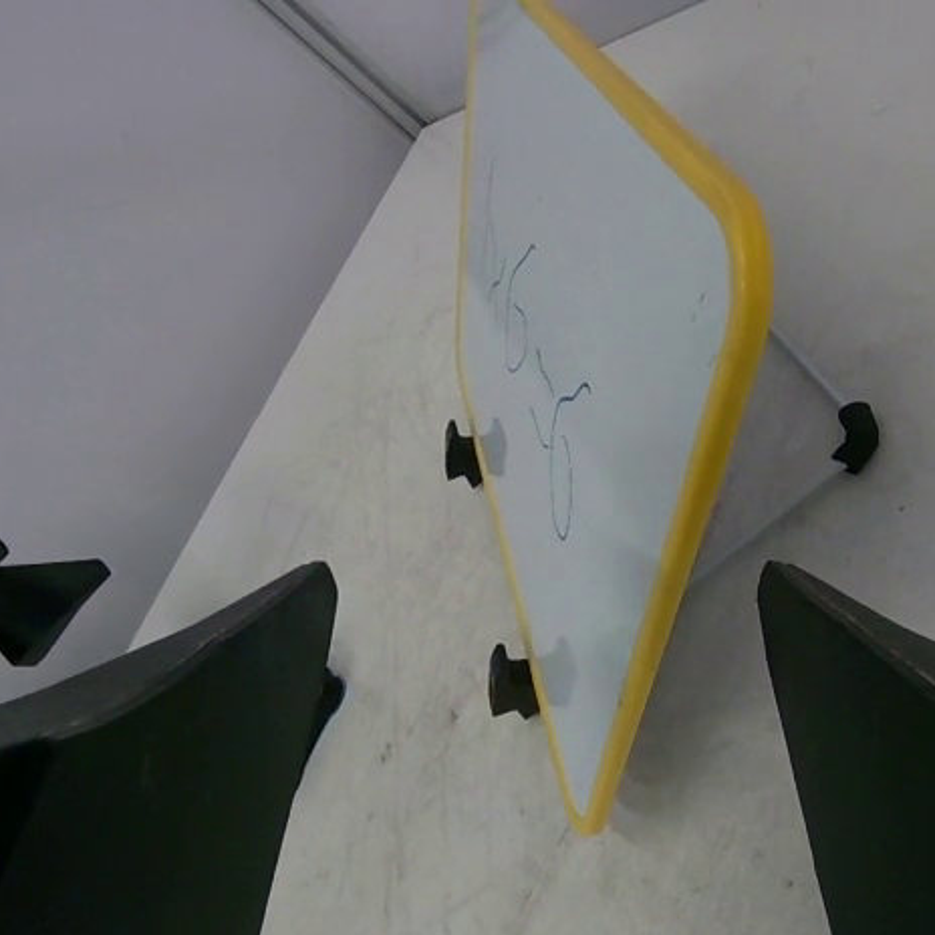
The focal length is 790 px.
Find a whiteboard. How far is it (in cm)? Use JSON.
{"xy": [617, 266], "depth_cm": 18.7}
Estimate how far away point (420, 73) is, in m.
0.768
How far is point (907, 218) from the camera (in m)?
0.307
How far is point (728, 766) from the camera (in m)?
0.256
